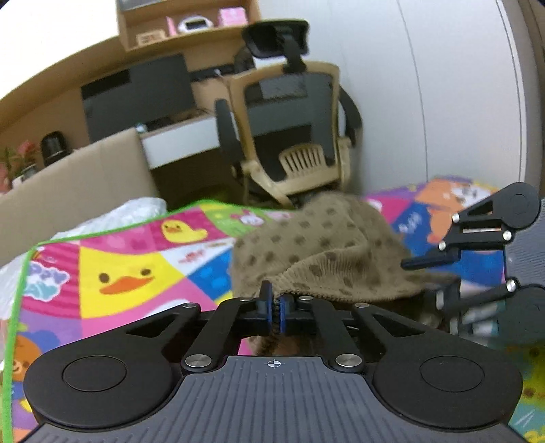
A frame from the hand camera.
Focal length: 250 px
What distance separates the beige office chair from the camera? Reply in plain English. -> Maybe 99.8 cm.
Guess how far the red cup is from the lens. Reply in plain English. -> I can't see the red cup here.
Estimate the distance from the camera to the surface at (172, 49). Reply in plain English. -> It's roughly 128.4 cm from the lens.
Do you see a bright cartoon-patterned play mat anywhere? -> Yes
